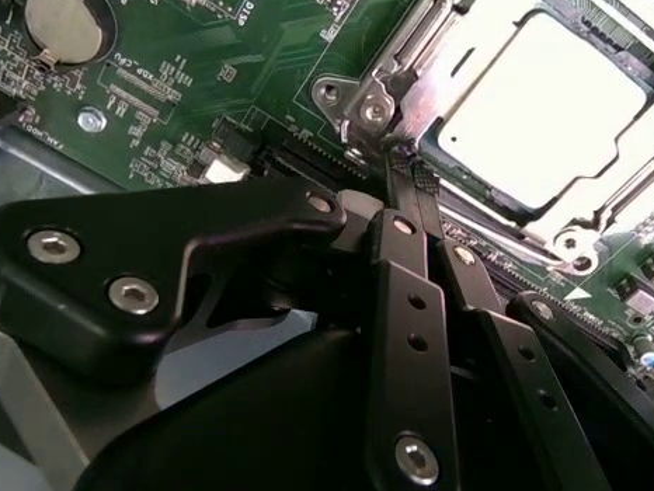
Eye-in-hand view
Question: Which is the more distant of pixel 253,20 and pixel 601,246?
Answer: Pixel 601,246.

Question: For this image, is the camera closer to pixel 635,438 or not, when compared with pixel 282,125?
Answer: Yes.

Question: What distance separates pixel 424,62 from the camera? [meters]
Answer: Approximately 0.135 m.

